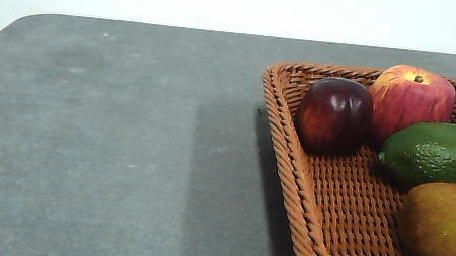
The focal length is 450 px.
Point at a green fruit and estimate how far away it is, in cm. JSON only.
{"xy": [436, 156], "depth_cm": 32.7}
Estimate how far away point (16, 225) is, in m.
0.30
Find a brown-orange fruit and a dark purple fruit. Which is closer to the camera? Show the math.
Brown-orange fruit: at (453, 231), depth ≈ 25.5 cm
Dark purple fruit: at (332, 114), depth ≈ 36.6 cm
Compare the depths: 25.5 < 36.6
Answer: brown-orange fruit
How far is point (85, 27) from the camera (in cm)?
65.6
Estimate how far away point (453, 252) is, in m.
0.25
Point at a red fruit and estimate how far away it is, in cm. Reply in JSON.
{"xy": [411, 99], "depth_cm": 36.6}
